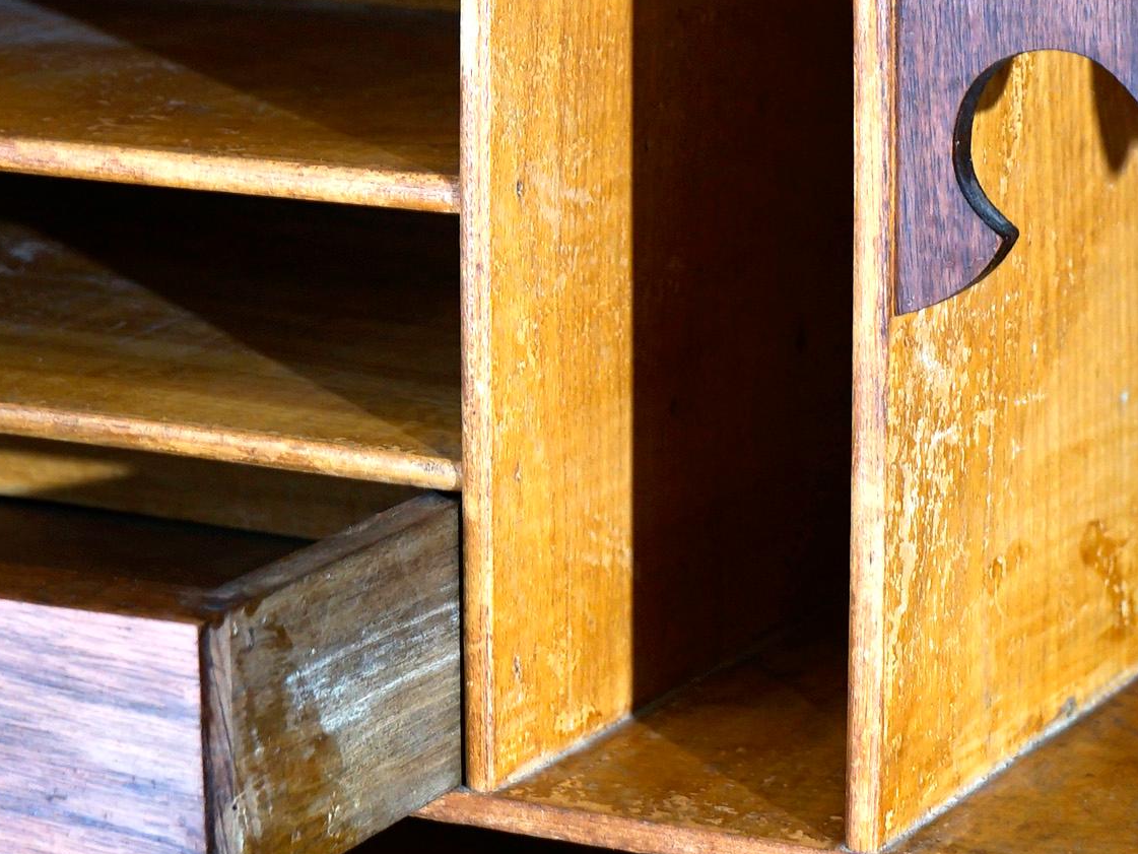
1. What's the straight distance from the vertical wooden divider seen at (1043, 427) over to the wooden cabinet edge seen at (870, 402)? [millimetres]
93 millimetres
